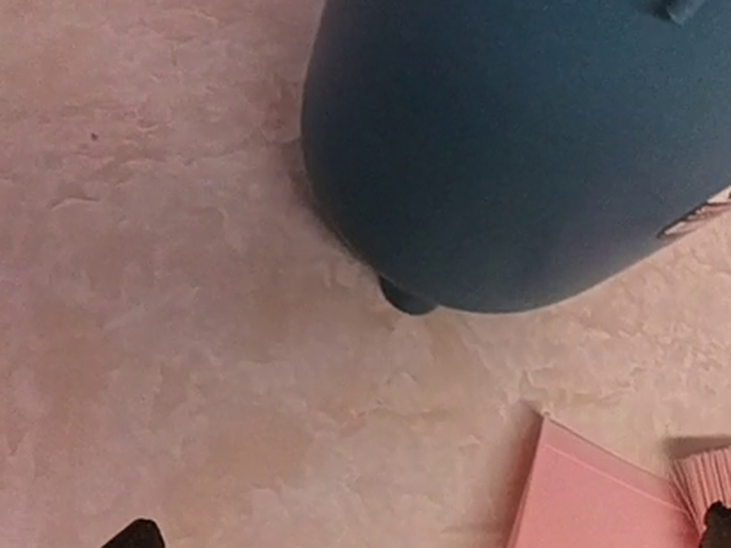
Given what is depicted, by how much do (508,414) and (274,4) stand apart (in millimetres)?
309

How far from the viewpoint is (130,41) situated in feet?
1.18

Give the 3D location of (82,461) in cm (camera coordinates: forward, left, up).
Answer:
(26.5, 13.3, -8.8)

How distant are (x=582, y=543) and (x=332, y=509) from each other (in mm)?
144

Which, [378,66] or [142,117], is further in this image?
[142,117]

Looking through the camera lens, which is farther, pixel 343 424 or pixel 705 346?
pixel 705 346

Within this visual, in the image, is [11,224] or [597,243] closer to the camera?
[597,243]

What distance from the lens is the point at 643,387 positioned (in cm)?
36.9

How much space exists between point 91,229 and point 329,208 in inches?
5.01

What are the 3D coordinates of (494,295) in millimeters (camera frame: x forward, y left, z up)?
(287, -60, -10)

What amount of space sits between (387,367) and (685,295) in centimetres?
23.6

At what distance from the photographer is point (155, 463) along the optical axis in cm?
27.5

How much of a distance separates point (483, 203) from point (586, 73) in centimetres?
7.7

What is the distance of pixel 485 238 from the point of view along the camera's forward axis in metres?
0.24

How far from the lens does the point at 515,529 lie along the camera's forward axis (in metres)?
0.30

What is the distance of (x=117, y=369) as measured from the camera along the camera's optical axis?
0.942ft

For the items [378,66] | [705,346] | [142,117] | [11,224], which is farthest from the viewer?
[705,346]

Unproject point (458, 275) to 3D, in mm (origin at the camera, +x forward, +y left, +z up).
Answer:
(274, -41, -1)

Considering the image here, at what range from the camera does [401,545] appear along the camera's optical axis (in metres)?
0.29

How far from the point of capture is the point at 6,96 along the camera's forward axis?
1.056ft

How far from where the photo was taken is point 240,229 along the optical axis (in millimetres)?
335

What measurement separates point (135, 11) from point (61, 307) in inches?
8.06

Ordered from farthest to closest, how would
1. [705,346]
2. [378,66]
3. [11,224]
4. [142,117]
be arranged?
[705,346] → [142,117] → [11,224] → [378,66]
